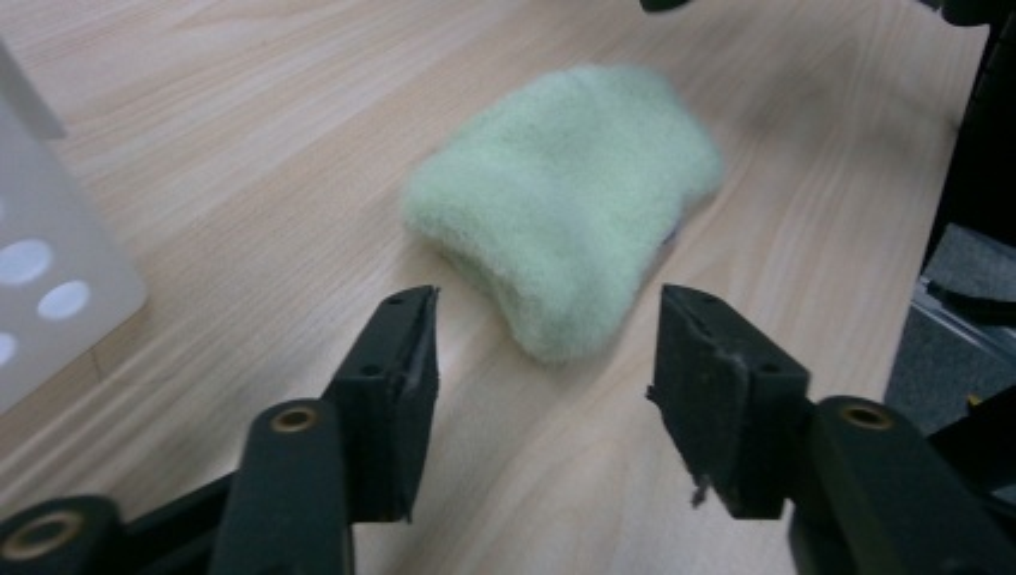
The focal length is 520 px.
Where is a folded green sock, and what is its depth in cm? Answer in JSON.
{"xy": [564, 204], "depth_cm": 14.0}
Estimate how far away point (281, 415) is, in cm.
6.9
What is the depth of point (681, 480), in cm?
13.6
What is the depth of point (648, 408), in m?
0.144
